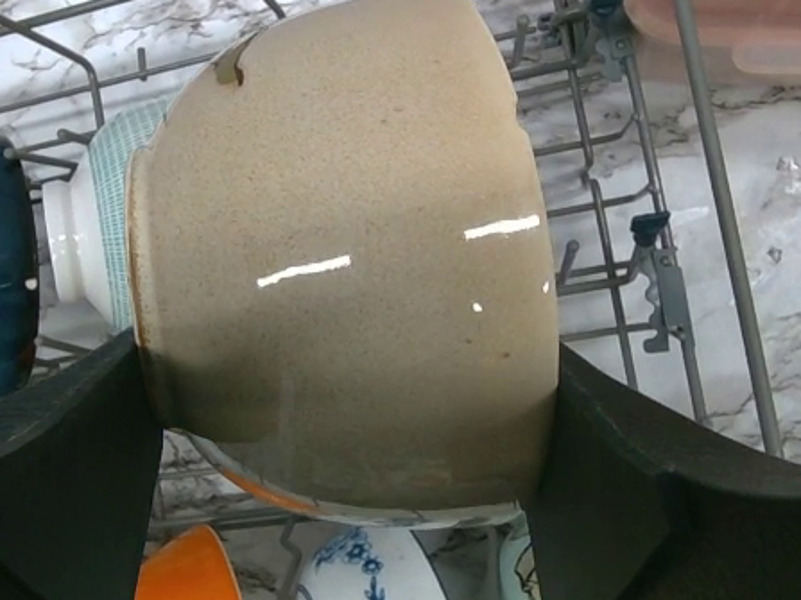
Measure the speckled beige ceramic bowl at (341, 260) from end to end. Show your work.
Real size ~ 8.2 cm
Opposite edges: (313, 10), (369, 521)
Apparent size = sqrt((369 - 313)**2 + (521 - 10)**2) = 514 px
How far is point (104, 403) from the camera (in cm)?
10.7
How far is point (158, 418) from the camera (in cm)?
12.7
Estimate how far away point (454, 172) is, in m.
0.097
